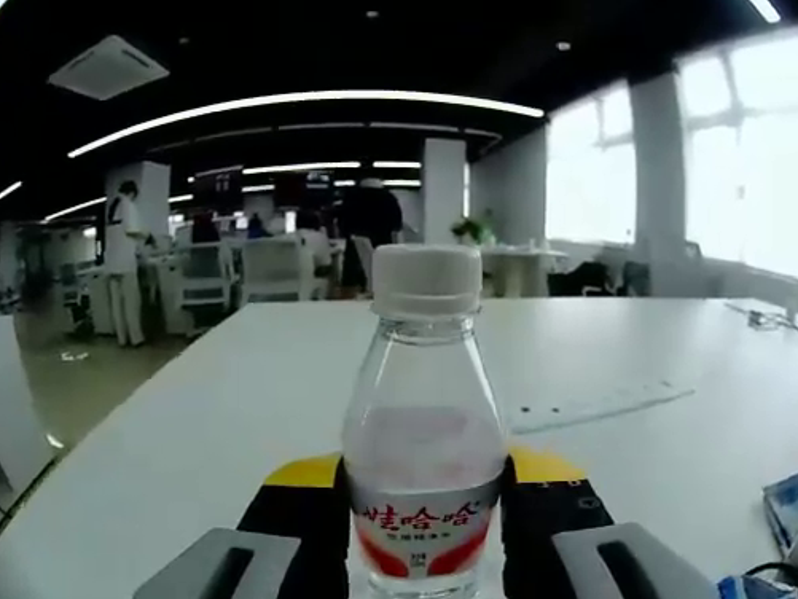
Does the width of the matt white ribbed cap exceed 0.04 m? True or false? false
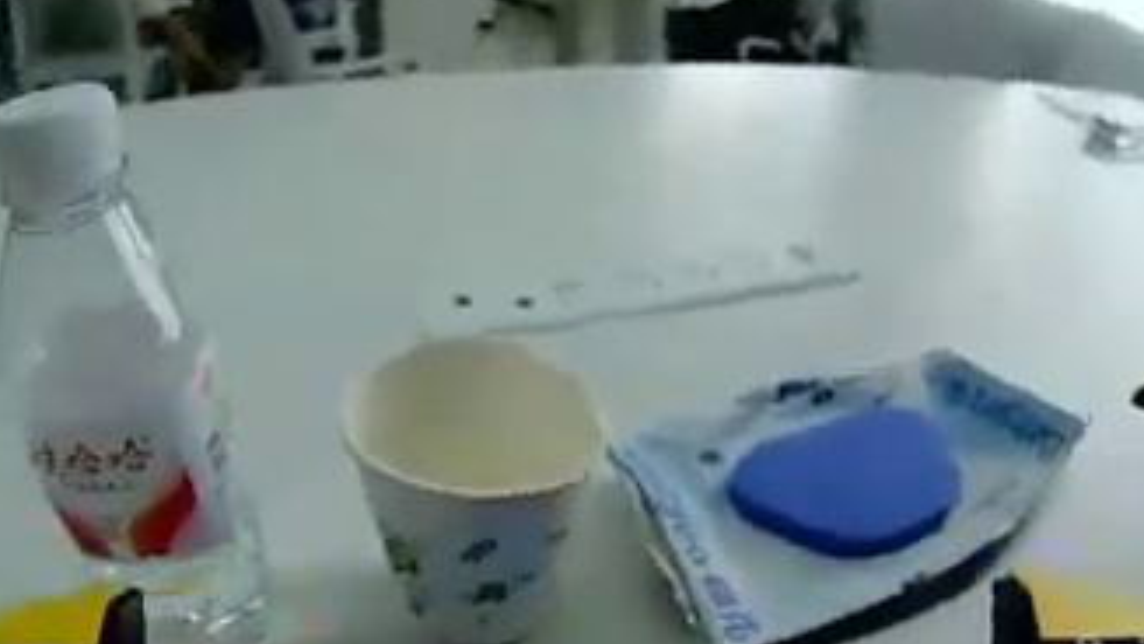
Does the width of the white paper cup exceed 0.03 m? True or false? true
